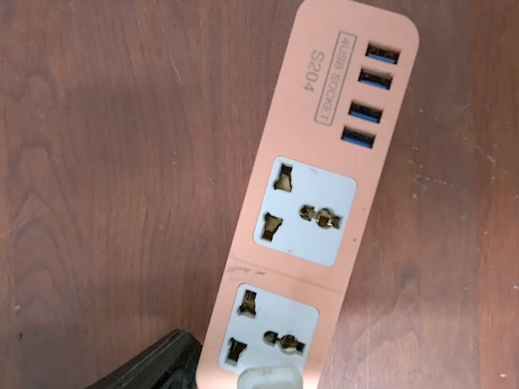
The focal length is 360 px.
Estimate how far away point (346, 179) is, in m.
0.159
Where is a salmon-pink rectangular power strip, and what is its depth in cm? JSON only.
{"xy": [352, 46], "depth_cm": 14.6}
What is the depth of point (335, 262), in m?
0.162
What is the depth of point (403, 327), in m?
0.175
